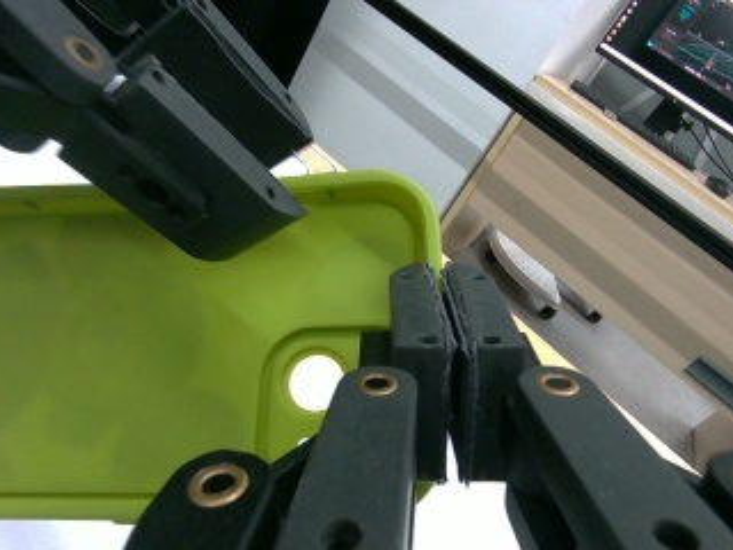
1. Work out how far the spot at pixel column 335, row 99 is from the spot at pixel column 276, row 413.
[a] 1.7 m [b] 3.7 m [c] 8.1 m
a
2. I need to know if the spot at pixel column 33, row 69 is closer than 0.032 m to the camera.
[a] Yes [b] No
b
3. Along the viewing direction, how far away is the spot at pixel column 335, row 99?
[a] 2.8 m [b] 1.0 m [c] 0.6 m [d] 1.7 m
d
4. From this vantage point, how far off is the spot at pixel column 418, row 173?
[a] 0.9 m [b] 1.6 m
b
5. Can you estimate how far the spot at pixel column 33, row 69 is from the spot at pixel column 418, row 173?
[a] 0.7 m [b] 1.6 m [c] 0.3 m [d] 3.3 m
b
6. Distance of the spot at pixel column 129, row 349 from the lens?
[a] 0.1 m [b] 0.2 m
a
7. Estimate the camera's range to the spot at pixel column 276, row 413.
0.1 m
